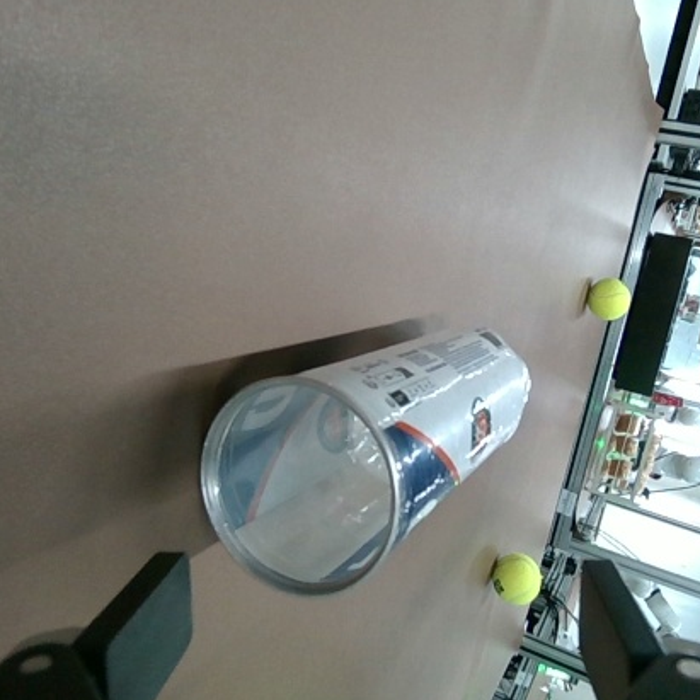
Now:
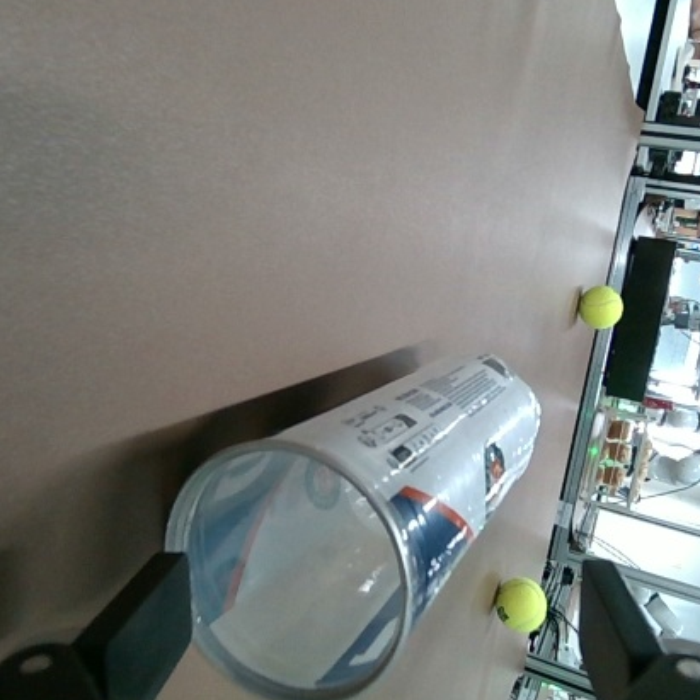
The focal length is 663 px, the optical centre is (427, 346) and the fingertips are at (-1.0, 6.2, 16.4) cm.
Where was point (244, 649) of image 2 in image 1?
[258, 549]
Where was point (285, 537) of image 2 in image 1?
[297, 472]
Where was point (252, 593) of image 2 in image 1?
[268, 511]
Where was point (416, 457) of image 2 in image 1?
[413, 404]
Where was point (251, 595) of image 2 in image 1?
[267, 512]
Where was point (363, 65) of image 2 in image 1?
[382, 68]
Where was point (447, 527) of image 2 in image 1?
[436, 464]
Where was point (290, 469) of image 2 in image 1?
[307, 410]
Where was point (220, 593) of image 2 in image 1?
[242, 506]
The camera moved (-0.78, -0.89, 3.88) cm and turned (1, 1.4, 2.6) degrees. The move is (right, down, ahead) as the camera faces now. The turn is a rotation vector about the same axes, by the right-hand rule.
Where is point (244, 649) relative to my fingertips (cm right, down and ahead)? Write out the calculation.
Same point in image 1: (258, 549)
Lens distortion: small
Without the rotation = (258, 549) rotated by (-1, -1.4, -2.6) degrees = (249, 571)
Parallax in y = 571 − 649 = -78 px
Pixels from centre = 571 − 346 = 225 px
Depth = (focal length × move down − pixels from centre × move ahead) / parallax = (663 × (-0.89) − 225 × 3.88) / (-78) = (-590.07 − 873) / (-78) = -1463.07 / (-78) = 18.8 cm
Right of the camera = (x − centre x) × depth / focal length = (244 − 427) × 18.8 / 663 = -5.2 cm
Down from the camera = (y − centre y) × depth / focal length = (649 − 346) × 18.8 / 663 = 8.6 cm
From the fingertips = (right, down, depth) − fingertips = (-5.2, 8.6, 18.8) − (-1.0, 6.2, 16.4) = (-4.2, 2.4, 2.4) cm
Would closing now pinch that exact spot? no
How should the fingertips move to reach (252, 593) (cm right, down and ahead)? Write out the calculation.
Same point in image 1: (268, 511)
Lens distortion: small
Without the rotation = (268, 511) rotated by (-1, -1.4, -2.6) degrees = (258, 532)
Parallax in y = 532 − 593 = -61 px
Pixels from centre = 532 − 346 = 186 px
Depth = (focal length × move down − pixels from centre × move ahead) / parallax = (663 × (-0.89) − 186 × 3.88) / (-61) = (-590.07 − 721.68) / (-61) = -1311.75 / (-61) = 21.5 cm
Right of the camera = (x − centre x) × depth / focal length = (252 − 427) × 21.5 / 663 = -5.7 cm
Down from the camera = (y − centre y) × depth / focal length = (593 − 346) × 21.5 / 663 = 8.0 cm
From the fingertips = (right, down, depth) − fingertips = (-5.7, 8.0, 21.5) − (-1.0, 6.2, 16.4) = (-4.7, 1.8, 5.1) cm
Would closing now pinch that exact spot? no
